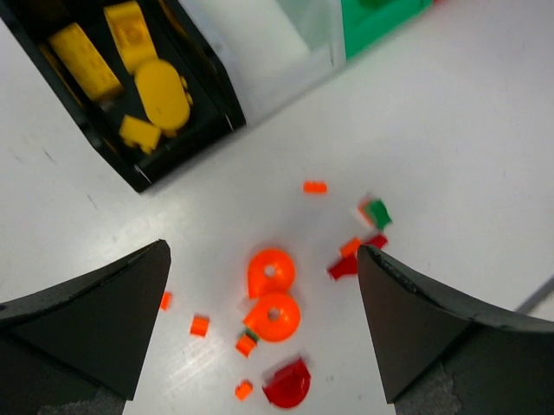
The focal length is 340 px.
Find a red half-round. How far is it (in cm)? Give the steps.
Position in the image: (290, 386)
Opposite edges: (268, 399), (309, 375)
Apparent size = √((309 - 268)² + (399 - 375)²) = 48 px
True size ≈ 4.6 cm
Distance from the camera = focal length × true size / apparent size = 340 × 4.6 / 48 = 32.6 cm
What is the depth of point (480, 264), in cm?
39.1
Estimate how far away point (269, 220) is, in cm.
35.2
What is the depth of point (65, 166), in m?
0.322
